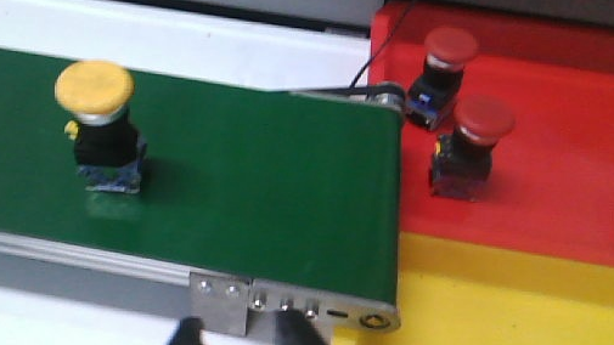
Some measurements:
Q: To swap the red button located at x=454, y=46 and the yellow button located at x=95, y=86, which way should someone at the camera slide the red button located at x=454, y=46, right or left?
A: left
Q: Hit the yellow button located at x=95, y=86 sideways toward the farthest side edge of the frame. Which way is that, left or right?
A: right
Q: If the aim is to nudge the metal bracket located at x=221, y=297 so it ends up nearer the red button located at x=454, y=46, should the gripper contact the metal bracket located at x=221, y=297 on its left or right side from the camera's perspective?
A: left
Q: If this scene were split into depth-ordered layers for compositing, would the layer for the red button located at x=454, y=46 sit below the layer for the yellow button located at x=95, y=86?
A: yes
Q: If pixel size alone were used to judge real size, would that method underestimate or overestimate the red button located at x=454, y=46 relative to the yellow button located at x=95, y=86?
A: underestimate
